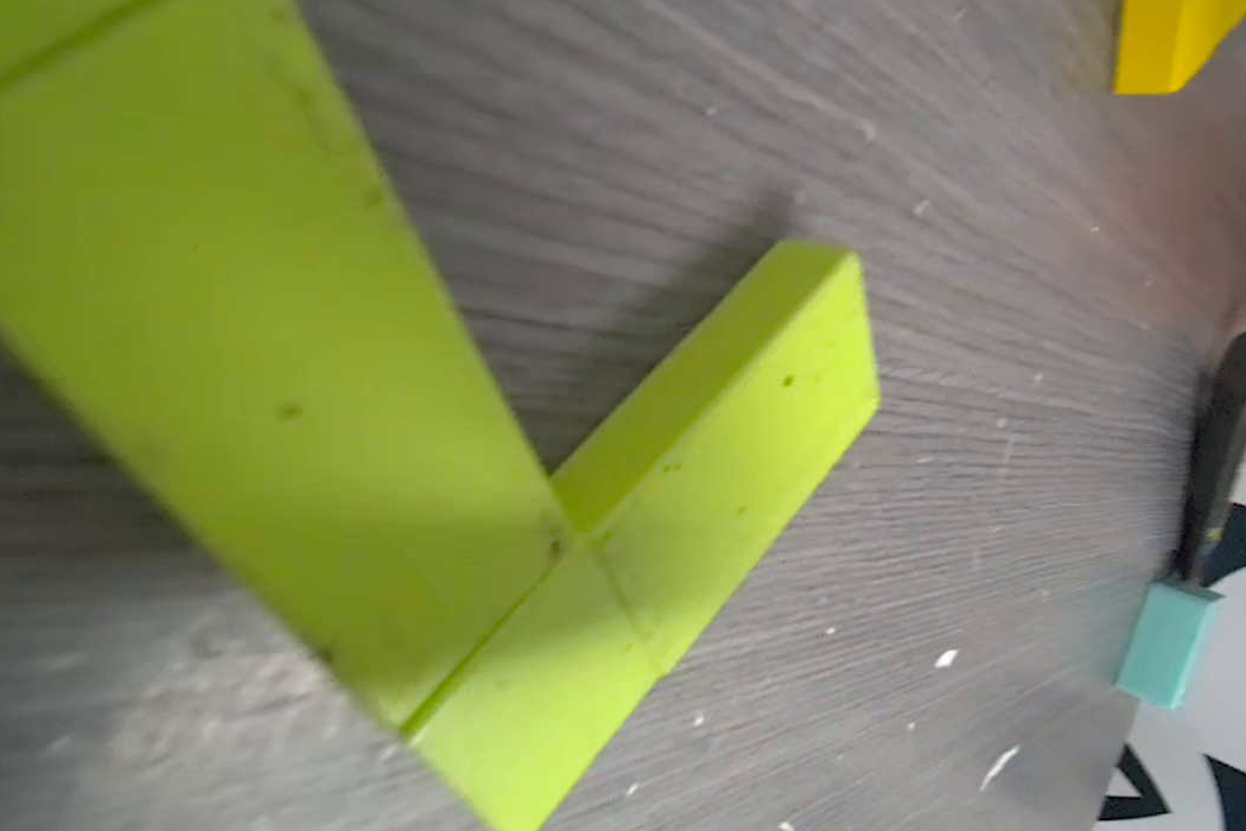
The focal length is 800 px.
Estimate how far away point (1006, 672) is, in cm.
29.4
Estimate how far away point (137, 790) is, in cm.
8.1
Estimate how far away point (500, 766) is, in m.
0.096
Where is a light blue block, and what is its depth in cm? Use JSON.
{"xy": [1171, 625], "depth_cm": 44.2}
